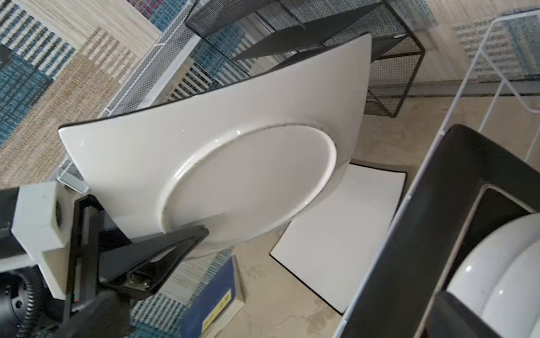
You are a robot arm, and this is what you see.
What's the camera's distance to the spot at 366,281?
roughly 23.3 centimeters
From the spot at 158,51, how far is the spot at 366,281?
roughly 59.3 centimeters
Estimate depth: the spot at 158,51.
roughly 64.7 centimeters
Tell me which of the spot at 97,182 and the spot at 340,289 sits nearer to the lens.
the spot at 97,182
